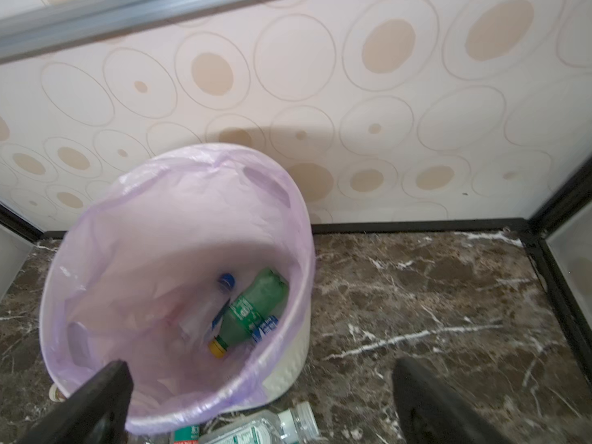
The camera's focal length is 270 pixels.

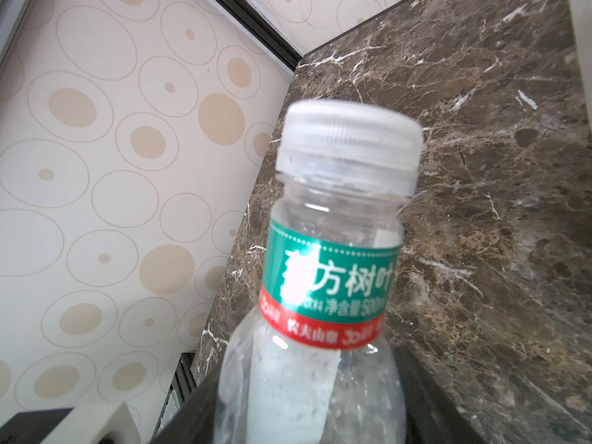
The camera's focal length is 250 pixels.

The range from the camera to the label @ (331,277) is 0.06 meters.
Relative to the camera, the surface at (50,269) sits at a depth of 0.47 meters.
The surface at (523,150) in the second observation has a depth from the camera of 0.20 meters.
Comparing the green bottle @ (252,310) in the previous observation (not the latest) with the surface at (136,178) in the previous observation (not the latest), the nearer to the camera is the surface at (136,178) in the previous observation (not the latest).
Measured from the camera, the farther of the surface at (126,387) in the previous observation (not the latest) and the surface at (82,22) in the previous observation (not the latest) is the surface at (82,22) in the previous observation (not the latest).
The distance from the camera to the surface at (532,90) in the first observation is 0.38 meters.
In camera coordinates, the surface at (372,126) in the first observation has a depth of 0.43 meters.
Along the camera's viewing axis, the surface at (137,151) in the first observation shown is 0.47 meters out.
